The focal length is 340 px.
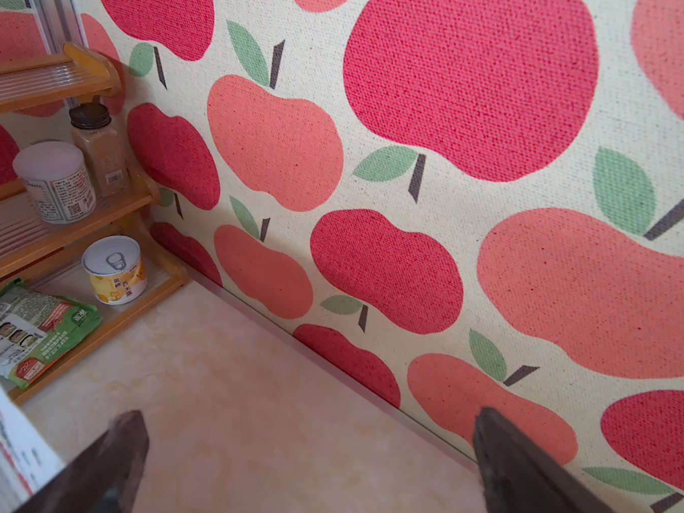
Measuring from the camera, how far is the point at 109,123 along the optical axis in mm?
394

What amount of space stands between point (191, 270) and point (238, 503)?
1.152ft

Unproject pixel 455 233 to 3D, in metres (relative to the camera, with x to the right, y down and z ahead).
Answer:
(0.108, -0.022, 0.342)

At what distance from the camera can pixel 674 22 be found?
0.704 feet

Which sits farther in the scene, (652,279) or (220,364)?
(220,364)

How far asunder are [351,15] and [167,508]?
19.41 inches

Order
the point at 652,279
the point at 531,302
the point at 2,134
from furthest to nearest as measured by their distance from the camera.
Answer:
the point at 2,134
the point at 531,302
the point at 652,279

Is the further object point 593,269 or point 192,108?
point 192,108

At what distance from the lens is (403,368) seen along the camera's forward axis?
18.63 inches

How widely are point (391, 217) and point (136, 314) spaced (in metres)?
0.397

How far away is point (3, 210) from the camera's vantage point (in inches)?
15.14

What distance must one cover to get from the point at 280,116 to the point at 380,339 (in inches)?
11.46

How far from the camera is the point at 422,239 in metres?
0.361

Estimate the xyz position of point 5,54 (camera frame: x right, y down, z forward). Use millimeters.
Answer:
(-424, -237, 370)

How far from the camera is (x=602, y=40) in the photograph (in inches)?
9.11

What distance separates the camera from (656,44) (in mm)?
223

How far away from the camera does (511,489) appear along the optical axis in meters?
0.091

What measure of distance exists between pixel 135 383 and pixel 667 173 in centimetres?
56.6

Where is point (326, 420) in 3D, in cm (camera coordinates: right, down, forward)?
(-2.2, 20.0, 46.0)

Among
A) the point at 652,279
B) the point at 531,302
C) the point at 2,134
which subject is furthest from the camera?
the point at 2,134

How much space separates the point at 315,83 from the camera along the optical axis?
0.325m

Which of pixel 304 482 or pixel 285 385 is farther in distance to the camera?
pixel 285 385

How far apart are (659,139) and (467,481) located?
0.399m
